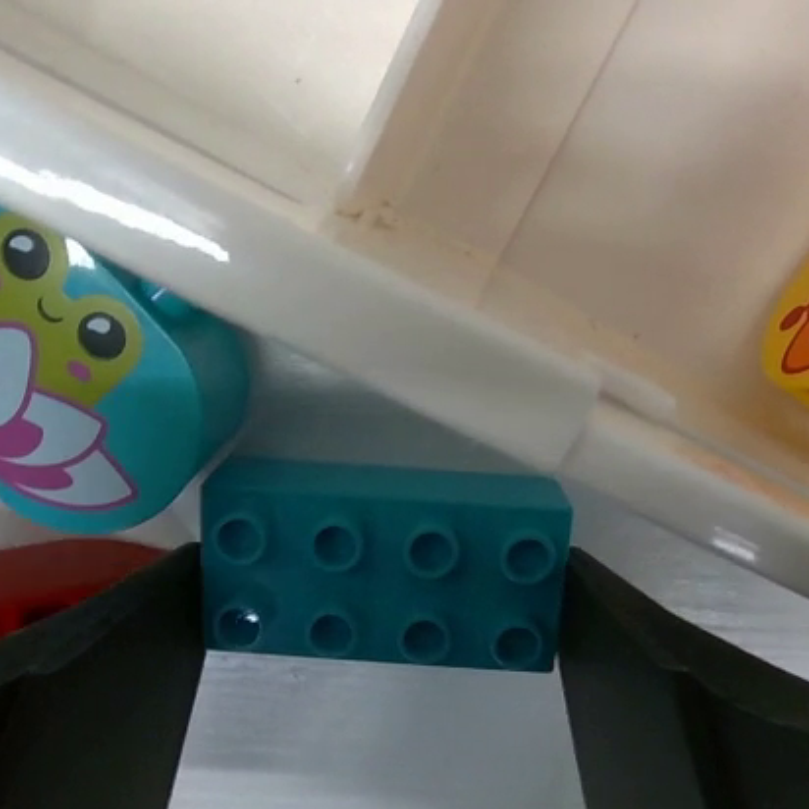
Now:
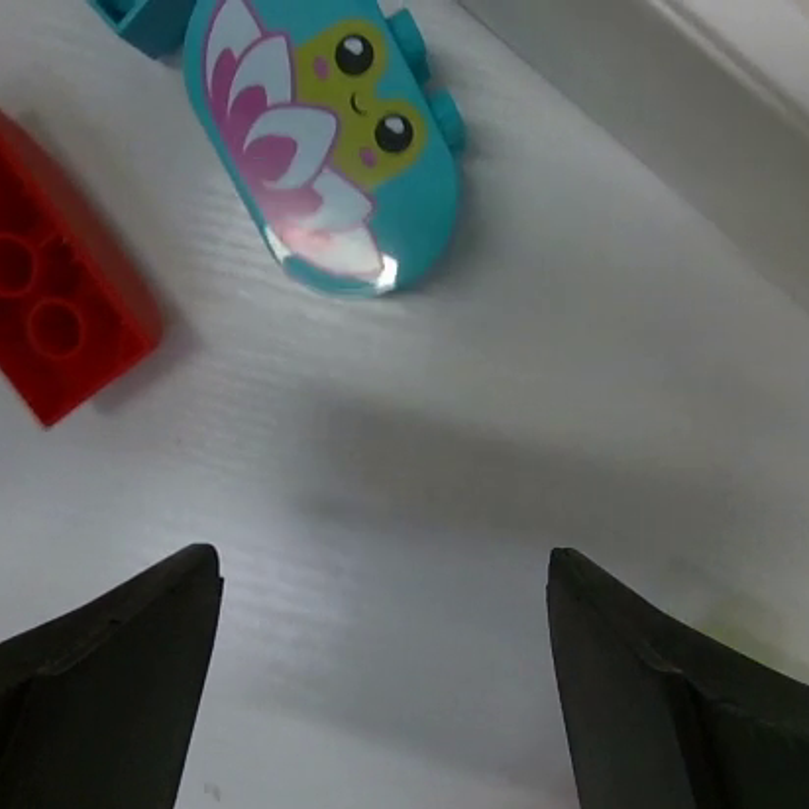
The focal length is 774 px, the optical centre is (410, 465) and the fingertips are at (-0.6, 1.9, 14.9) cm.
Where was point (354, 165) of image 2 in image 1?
[66, 382]
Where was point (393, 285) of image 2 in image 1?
[155, 507]
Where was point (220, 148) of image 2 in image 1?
out of view
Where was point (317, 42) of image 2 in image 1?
out of view
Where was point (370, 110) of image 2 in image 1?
[64, 315]
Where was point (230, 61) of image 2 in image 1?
out of view
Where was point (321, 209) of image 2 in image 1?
[42, 442]
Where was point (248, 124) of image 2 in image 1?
out of view
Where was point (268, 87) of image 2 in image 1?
out of view
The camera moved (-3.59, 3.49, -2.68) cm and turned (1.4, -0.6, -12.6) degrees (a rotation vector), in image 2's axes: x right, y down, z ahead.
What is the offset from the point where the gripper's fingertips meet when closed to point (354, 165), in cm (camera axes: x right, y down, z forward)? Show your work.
In image 1: (66, 382)
Lens distortion: small
Corrected for the turn = (66, 382) rotated by (-1.4, 0.6, 12.6) degrees = (101, 330)
Disparity in x = 101 - 354 = -253 px
Pixels from centre = 101 - 410 = -309 px
Depth = (focal length * move right - pixels from centre * move ahead) / disparity = (774 * (-3.59) - (-309) * (-2.68)) / (-253) = (-2778.66 - 828.12) / (-253) = -3606.78 / (-253) = 14.3 cm
Right of the camera = (x - centre x) * depth / focal length = (354 - 410) * 14.3 / 774 = -1.0 cm
Down from the camera = (y - centre y) * depth / focal length = (165 - 465) * 14.3 / 774 = -5.5 cm
Offset = (right, down, depth) - fingertips = (-1.0, -5.5, 14.3) - (-0.6, 1.9, 14.9) = (-0.4, -7.4, -0.6) cm
Between the fingers? no
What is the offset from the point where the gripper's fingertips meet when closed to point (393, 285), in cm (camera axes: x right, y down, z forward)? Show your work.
In image 1: (155, 507)
Lens distortion: small
Corrected for the turn = (155, 507) rotated by (-1.4, 0.6, 12.6) degrees = (159, 470)
Disparity in x = 159 - 393 = -234 px
Pixels from centre = 159 - 410 = -251 px
Depth = (focal length * move right - pixels from centre * move ahead) / disparity = (774 * (-3.59) - (-251) * (-2.68)) / (-234) = (-2778.66 - 672.68) / (-234) = -3451.34 / (-234) = 14.7 cm
Right of the camera = (x - centre x) * depth / focal length = (393 - 410) * 14.7 / 774 = -0.3 cm
Down from the camera = (y - centre y) * depth / focal length = (285 - 465) * 14.7 / 774 = -3.4 cm
Offset = (right, down, depth) - fingertips = (-0.3, -3.4, 14.7) - (-0.6, 1.9, 14.9) = (0.3, -5.3, -0.2) cm
Between the fingers? no
